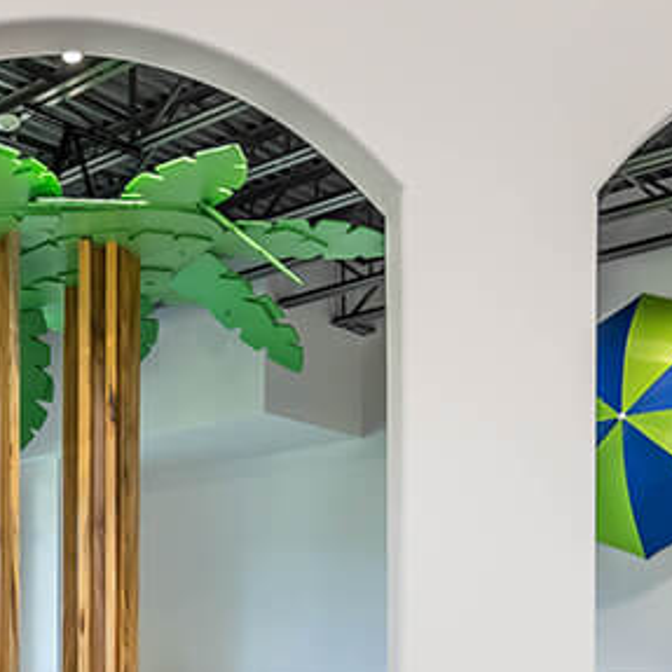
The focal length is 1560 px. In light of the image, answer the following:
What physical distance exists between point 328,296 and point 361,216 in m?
1.83

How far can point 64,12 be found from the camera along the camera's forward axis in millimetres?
4673

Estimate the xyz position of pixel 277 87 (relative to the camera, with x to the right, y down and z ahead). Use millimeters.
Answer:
(-176, -747, 4733)

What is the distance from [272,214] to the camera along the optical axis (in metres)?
10.7

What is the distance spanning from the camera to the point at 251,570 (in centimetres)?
1293

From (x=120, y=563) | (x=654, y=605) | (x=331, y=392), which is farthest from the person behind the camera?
(x=331, y=392)

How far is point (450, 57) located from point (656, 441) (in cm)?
566

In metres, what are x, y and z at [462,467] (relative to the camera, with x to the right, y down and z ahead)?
(0.37, 0.38, 4.55)

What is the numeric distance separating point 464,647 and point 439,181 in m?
1.38

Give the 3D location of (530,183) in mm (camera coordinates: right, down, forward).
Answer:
(582, -455, 4674)

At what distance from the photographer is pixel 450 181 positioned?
467 cm

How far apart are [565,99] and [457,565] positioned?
56.3 inches

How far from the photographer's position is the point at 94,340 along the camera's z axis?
760 centimetres

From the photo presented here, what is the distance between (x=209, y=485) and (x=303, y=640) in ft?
5.32

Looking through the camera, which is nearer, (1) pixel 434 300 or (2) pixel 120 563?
(1) pixel 434 300

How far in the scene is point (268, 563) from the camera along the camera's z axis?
1281 centimetres

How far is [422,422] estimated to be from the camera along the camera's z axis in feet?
14.9

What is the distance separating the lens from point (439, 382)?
4.58 metres

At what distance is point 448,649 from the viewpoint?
176 inches

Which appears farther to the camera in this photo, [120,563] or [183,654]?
[183,654]

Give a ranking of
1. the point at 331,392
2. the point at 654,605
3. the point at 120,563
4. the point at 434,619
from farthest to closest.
the point at 331,392, the point at 654,605, the point at 120,563, the point at 434,619

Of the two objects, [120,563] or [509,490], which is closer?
[509,490]

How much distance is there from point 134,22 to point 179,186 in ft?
7.32
